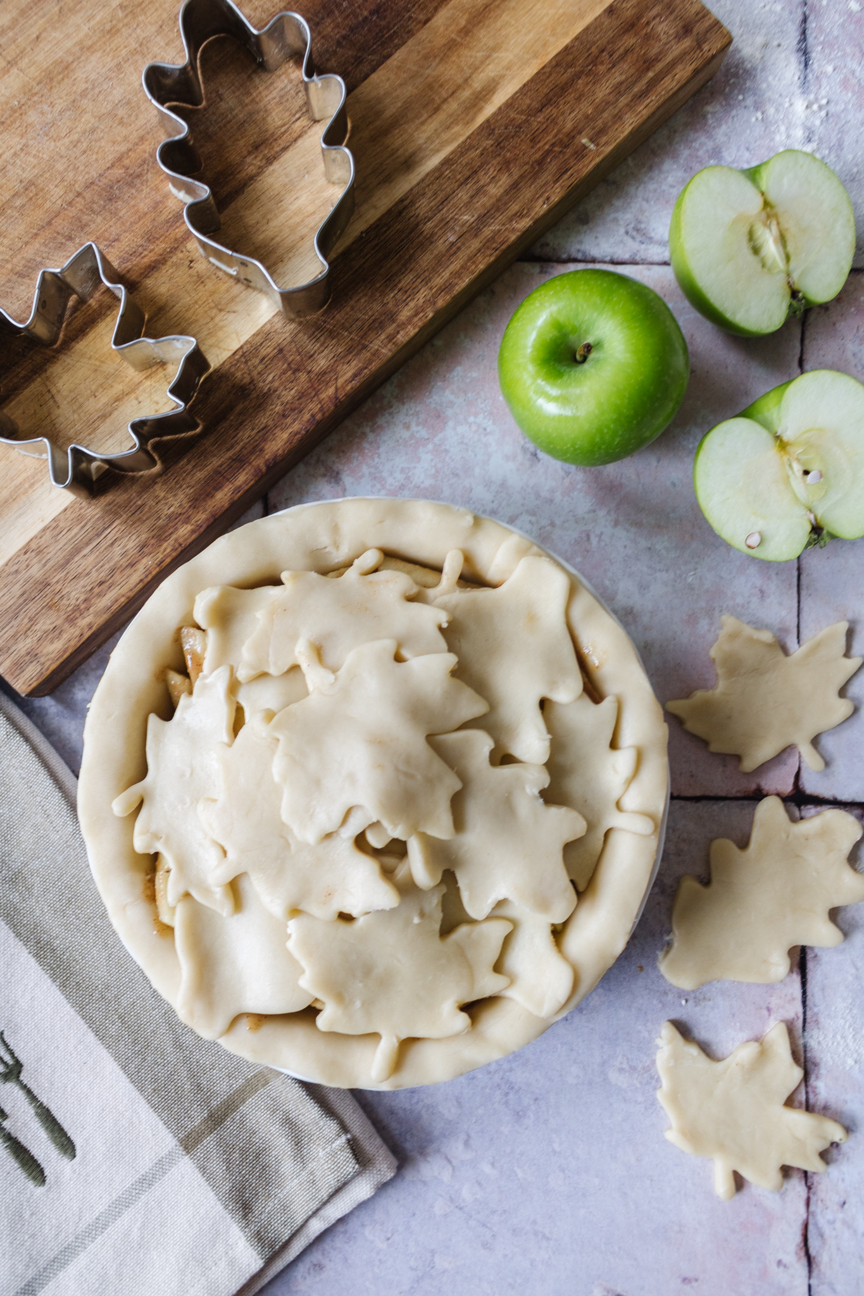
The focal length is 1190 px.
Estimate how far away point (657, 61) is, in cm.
50.9
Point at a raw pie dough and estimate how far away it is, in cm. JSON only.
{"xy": [375, 790], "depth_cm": 40.0}
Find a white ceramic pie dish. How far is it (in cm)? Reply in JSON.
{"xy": [333, 551], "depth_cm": 45.4}
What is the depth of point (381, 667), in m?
0.412
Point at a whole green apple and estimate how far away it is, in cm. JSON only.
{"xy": [594, 366], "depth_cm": 47.1}
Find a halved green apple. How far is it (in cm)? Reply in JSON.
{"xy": [762, 241], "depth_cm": 50.3}
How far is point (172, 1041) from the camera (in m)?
0.520
